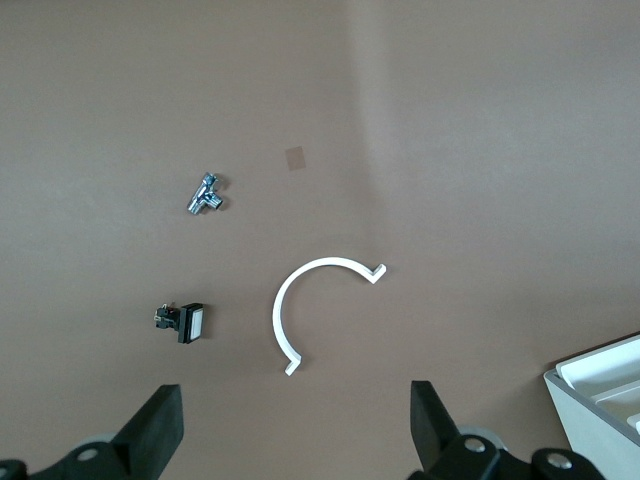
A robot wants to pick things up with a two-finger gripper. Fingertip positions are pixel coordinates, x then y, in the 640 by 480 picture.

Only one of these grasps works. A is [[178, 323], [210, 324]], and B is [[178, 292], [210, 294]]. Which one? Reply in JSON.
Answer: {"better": "A", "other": "misses"}

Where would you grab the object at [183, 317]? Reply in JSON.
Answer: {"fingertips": [[185, 345], [200, 296]]}

